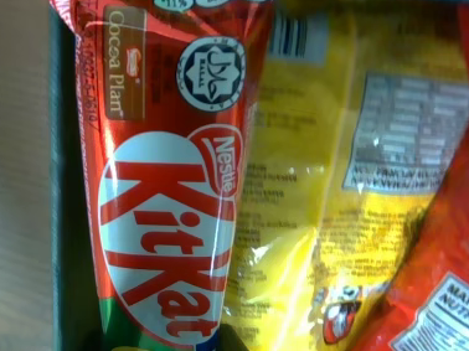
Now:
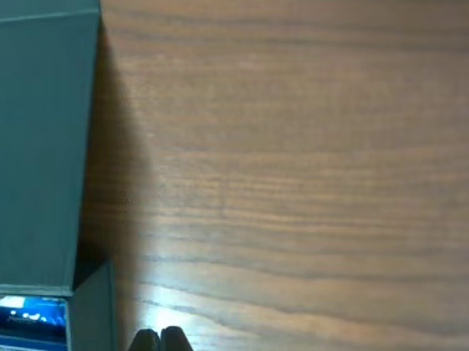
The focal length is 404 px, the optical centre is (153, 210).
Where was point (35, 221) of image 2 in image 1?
out of view
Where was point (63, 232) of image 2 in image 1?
out of view
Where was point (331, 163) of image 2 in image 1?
out of view
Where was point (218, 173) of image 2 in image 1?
out of view
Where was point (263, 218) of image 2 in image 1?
out of view
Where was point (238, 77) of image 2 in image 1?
out of view
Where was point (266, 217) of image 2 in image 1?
out of view
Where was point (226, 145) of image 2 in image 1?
out of view
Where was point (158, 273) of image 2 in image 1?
out of view
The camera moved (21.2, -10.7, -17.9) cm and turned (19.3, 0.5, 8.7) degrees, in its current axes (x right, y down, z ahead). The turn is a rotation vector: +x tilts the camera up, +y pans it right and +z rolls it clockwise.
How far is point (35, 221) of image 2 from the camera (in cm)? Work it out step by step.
Match in image 1: out of view, so can't triangulate
Estimated depth ≈ 22.7 cm
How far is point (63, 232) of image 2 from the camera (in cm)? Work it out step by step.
Match in image 1: out of view, so can't triangulate
Estimated depth ≈ 22.2 cm
